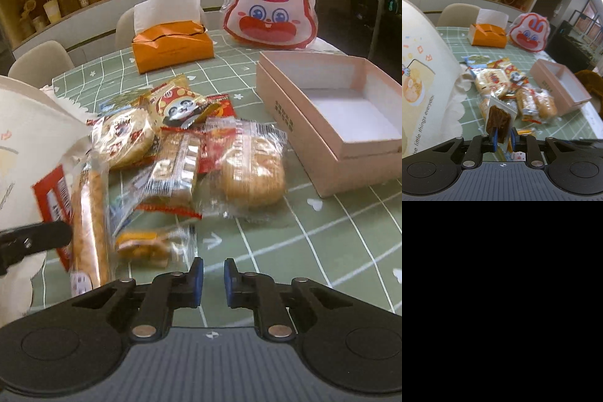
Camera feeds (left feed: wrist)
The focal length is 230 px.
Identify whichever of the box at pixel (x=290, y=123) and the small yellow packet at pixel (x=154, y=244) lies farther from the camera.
I think the box.

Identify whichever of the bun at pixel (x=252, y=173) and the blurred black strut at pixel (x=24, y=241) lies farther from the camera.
I think the bun.

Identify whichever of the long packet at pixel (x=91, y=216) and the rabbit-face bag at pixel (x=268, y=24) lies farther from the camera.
I think the rabbit-face bag.

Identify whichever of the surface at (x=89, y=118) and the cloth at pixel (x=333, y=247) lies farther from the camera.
I think the surface at (x=89, y=118).

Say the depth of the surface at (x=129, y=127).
Somewhere near 24.6 cm.

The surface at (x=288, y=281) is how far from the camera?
It's roughly 16.3 cm from the lens.

